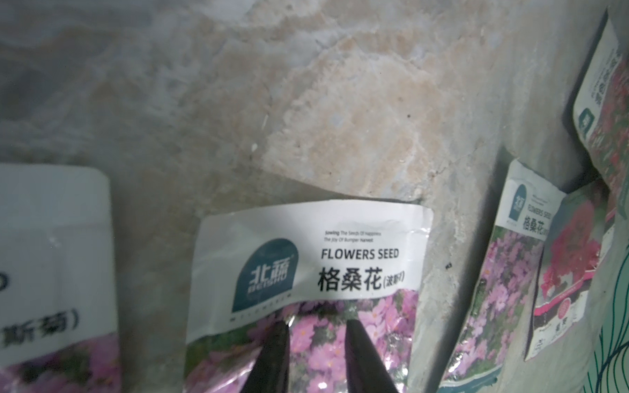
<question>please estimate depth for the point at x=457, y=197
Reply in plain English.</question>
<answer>Its depth is about 13.8 cm.</answer>
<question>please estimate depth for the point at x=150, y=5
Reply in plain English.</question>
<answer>Its depth is about 6.1 cm.</answer>
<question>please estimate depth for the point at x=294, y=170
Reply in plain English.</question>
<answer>Its depth is about 8.8 cm.</answer>
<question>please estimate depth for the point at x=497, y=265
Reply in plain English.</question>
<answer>Its depth is about 16.9 cm.</answer>
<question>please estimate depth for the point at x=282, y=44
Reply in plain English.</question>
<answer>Its depth is about 7.8 cm.</answer>
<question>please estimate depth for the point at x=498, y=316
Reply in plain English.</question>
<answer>Its depth is about 19.0 cm.</answer>
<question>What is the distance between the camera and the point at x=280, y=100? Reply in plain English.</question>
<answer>Around 8.1 cm.</answer>
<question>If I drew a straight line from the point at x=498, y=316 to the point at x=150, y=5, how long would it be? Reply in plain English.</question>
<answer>Around 27.0 cm.</answer>
